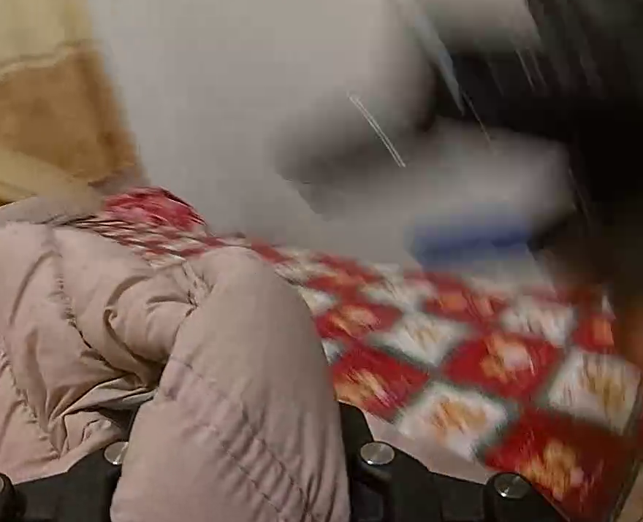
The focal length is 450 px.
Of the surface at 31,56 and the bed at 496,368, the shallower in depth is the bed at 496,368.
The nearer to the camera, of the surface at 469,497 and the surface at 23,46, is the surface at 469,497.
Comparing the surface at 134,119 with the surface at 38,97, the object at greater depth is the surface at 134,119.
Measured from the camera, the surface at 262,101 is 1.67 metres away.
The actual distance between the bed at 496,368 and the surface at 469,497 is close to 0.34 metres.
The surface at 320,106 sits 1.53 metres from the camera.
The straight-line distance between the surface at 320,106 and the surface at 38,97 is 1.08 metres.
